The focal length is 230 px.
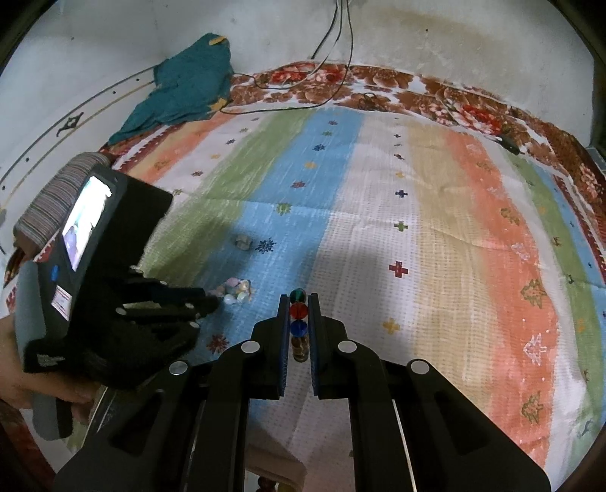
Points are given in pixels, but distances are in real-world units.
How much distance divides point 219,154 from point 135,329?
388 millimetres

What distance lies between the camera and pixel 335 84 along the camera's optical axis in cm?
63.8

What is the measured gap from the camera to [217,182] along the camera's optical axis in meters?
0.343

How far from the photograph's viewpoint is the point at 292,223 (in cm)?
27.0

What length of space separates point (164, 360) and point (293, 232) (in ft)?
0.632

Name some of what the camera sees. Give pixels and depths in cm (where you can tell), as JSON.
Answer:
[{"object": "multicoloured bead bracelet", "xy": [299, 310]}, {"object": "teal cloth", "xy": [186, 87], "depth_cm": 60.1}]

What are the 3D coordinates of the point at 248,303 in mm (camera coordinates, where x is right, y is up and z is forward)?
(-51, -53, 211)

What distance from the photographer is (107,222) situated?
7.3 centimetres

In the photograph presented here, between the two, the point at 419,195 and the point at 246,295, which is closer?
the point at 246,295

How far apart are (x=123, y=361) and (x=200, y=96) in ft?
2.702

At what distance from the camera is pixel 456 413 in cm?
4.3

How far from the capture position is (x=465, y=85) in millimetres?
534

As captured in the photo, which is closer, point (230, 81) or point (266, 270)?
point (266, 270)

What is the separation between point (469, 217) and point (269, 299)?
0.894 ft

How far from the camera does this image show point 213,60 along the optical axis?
680 mm

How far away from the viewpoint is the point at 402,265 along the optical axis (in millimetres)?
219

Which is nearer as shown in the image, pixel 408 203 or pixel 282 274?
pixel 282 274

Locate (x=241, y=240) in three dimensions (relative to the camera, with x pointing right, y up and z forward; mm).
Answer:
(-70, 8, 263)
